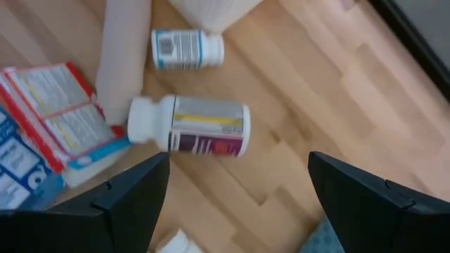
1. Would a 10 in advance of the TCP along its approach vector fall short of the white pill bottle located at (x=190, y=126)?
no
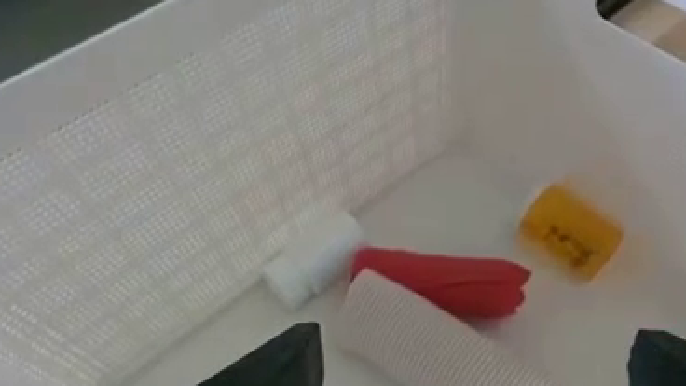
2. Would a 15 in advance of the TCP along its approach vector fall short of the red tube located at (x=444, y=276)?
no
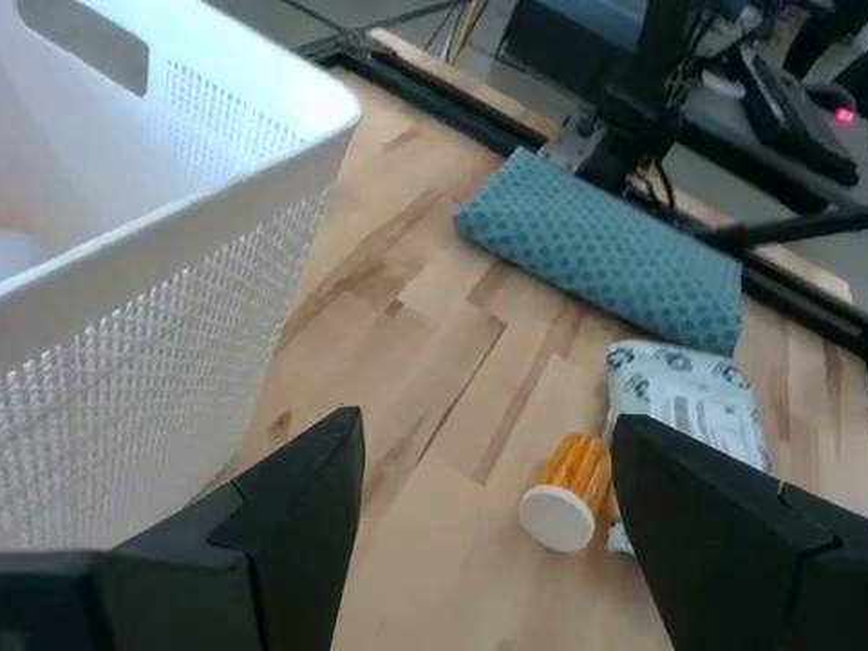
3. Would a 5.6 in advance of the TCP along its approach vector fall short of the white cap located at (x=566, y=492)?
yes
